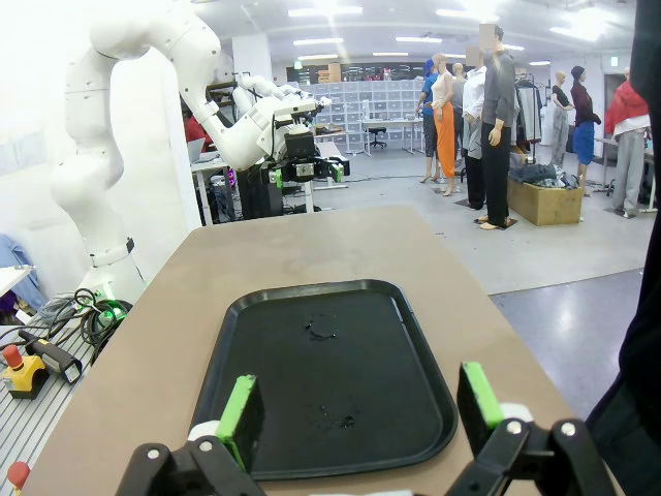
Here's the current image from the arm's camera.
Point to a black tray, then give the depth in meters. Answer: <341, 362>, 0.42 m
